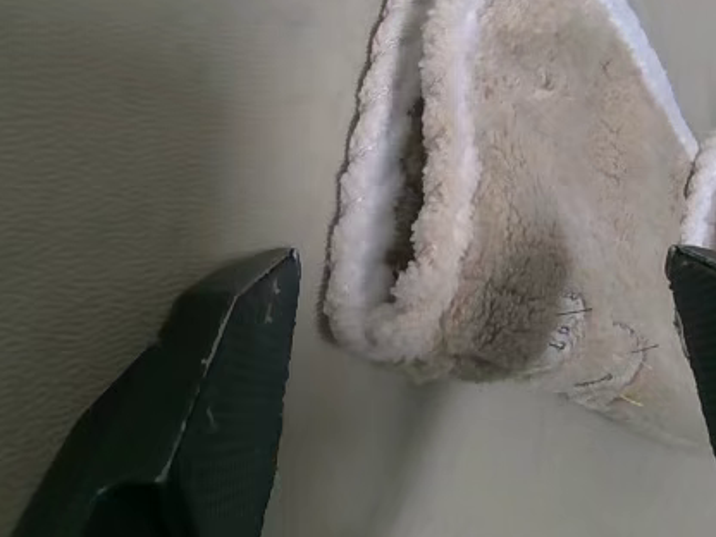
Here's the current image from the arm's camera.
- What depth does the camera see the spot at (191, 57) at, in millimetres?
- ~83 mm
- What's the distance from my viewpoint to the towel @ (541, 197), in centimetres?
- ~12 cm
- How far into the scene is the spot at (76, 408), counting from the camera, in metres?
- ~0.08 m
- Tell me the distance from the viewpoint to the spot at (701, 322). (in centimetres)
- ~9 cm
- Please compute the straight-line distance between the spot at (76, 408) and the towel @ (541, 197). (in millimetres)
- ~79 mm
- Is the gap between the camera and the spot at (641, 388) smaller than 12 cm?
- No
